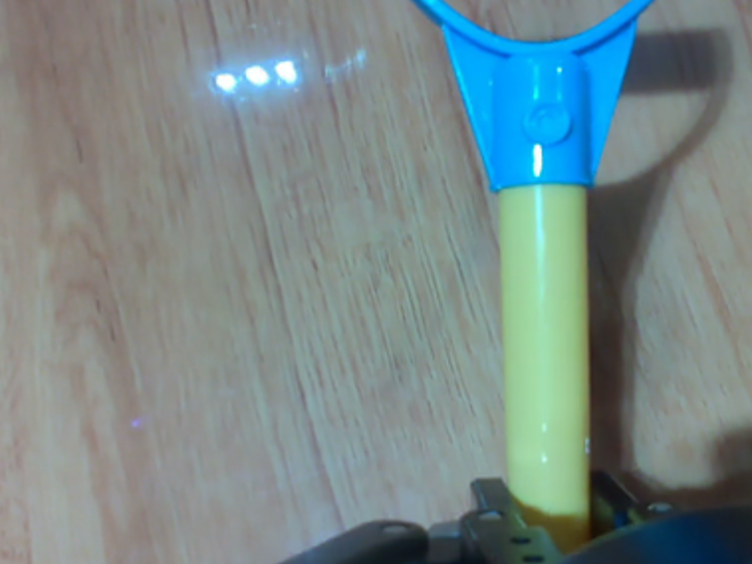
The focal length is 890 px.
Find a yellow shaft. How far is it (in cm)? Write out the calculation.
Location: (540, 209)
Edges: (504, 370), (587, 367)
Apparent size = √((587 - 504)² + (370 - 367)²) = 83 px
Physical size ≈ 1.6 cm
Depth = focal length × physical size / apparent size = 890 × 1.6 / 83 = 17.2 cm
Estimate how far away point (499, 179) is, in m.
0.177
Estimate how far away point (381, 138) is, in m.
0.329
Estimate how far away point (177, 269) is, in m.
0.324
